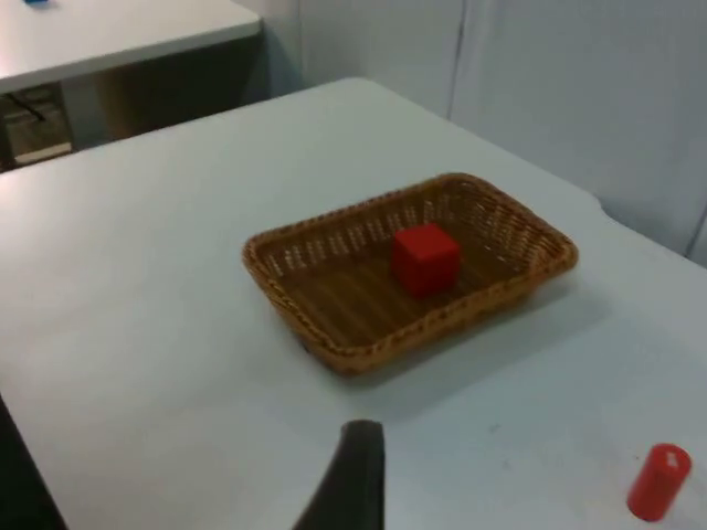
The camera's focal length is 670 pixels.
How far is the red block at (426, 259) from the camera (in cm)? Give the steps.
True size: about 6.8 cm
Edges: (392, 268), (459, 252)
Apparent size = sqrt((459 - 392)^2 + (268 - 252)^2) = 69 px
Distance = focal length * true size / apparent size = 670 * 6.8 / 69 = 66.0 cm
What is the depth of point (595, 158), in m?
0.84
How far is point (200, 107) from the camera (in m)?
1.72
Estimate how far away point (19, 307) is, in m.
0.66
